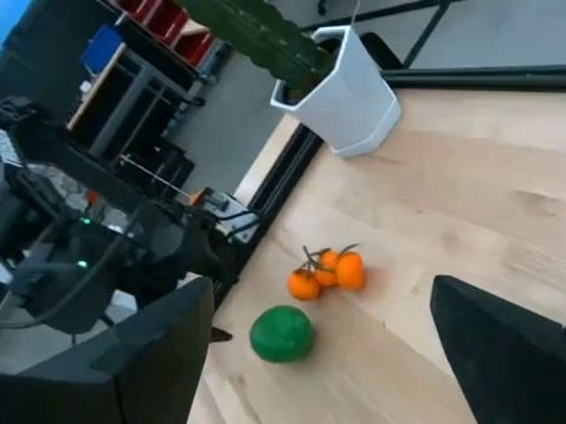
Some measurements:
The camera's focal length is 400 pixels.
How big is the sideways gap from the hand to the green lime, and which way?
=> 1.1 cm left.
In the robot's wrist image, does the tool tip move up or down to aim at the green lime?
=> Down.
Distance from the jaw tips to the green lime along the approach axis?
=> 29.2 cm.
